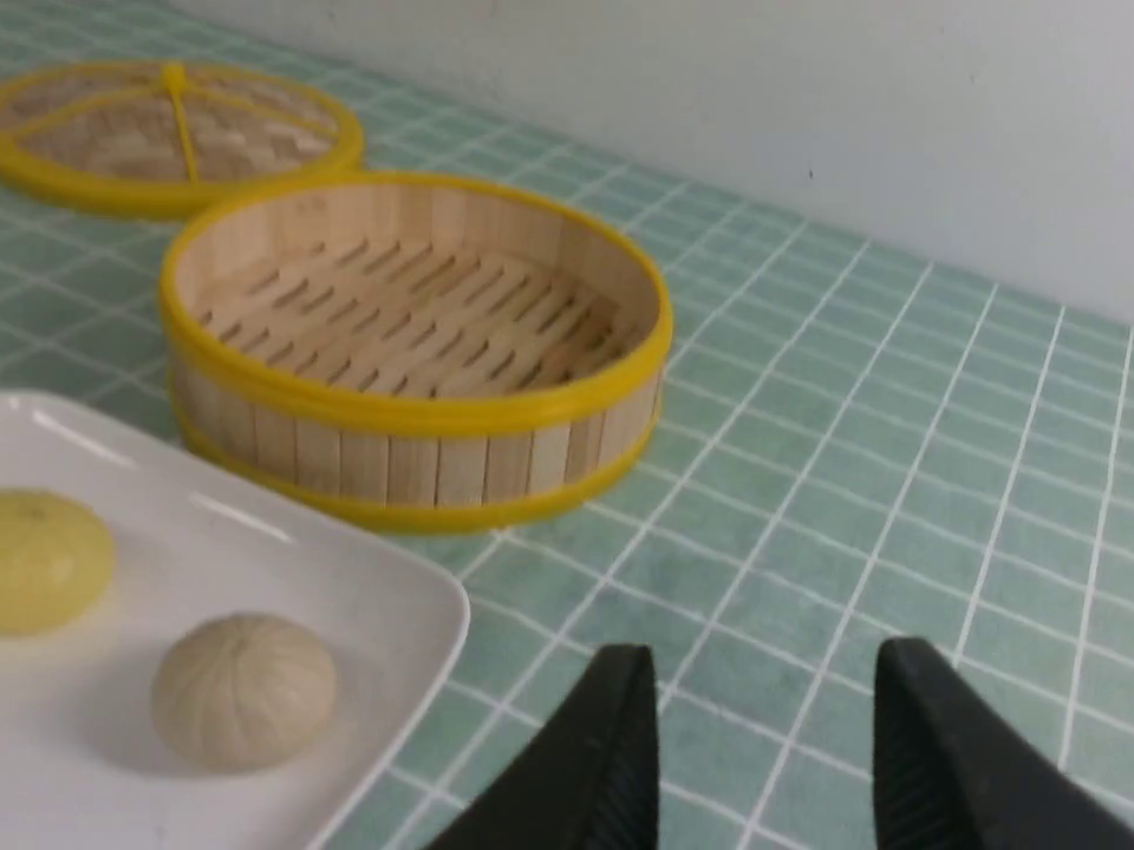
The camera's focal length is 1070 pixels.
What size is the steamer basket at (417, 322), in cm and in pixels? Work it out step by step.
Physical size ≈ 20.3 cm
Opposite edges: (169, 352), (666, 352)
Size in pixels = 666 - 169 = 497 px
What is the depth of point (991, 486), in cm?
55.3
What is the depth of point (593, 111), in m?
0.823
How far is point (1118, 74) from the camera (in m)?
0.669
